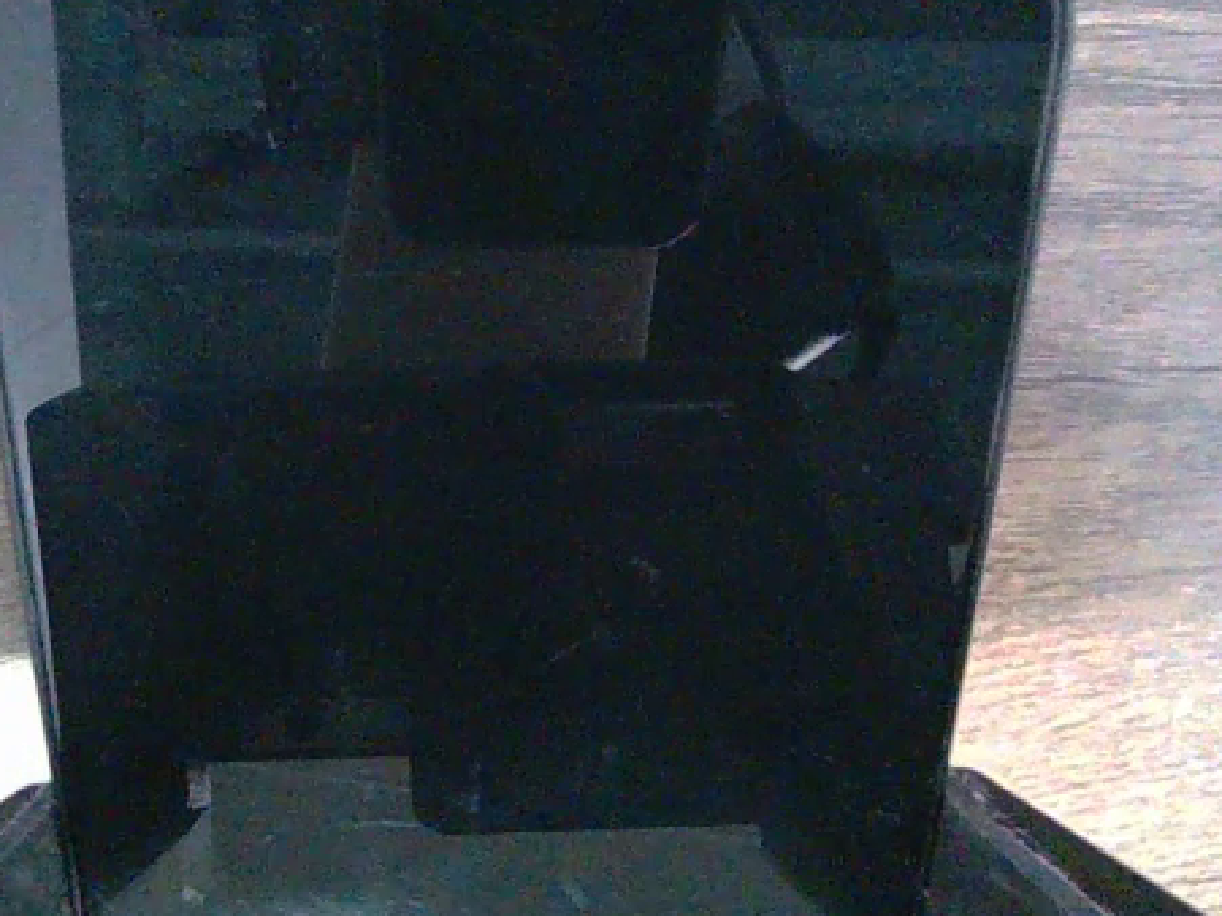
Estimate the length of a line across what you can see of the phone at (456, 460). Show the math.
True size: about 7.0 cm
Endpoints: (7, 456), (996, 465)
Size in the image = sqrt((996 - 7)^2 + (465 - 456)^2) = 989 px
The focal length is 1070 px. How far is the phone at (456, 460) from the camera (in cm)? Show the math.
Distance = focal length * true size / size in the image = 1070 * 7.0 / 989 = 7.6 cm
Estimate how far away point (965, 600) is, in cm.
7.8
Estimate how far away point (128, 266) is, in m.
0.07
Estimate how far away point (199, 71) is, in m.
0.07
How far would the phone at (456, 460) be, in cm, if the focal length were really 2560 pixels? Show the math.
Distance = focal length * true size / size in the image = 2560 * 7.0 / 989 = 18.1 cm
